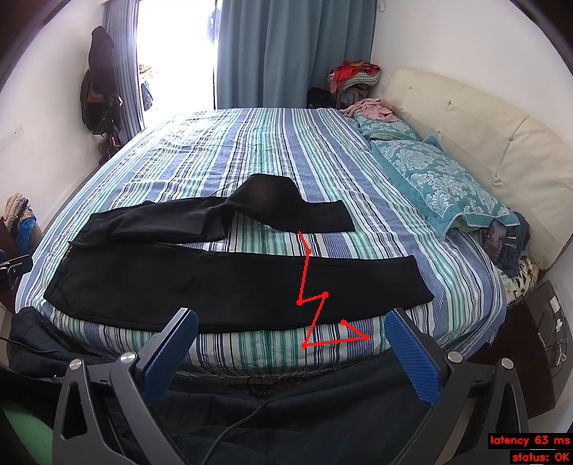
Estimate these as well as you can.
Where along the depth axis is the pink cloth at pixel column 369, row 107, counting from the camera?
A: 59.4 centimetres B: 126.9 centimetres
B

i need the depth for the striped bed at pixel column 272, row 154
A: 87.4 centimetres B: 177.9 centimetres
A

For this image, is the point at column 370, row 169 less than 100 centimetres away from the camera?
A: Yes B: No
A

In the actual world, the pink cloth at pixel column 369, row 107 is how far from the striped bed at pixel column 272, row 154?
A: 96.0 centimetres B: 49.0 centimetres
A

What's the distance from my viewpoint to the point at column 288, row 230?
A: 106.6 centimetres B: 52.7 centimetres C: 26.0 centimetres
B

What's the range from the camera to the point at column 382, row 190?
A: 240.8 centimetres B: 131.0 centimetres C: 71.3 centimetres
C

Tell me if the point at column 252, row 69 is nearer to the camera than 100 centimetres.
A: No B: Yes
A

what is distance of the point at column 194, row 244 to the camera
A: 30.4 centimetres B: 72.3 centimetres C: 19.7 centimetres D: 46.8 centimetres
D

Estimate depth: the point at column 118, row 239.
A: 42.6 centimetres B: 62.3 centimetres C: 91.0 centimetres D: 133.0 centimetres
A

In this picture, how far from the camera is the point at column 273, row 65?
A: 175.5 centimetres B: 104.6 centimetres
A

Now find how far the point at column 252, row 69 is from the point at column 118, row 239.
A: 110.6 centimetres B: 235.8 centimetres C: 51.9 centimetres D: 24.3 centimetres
B

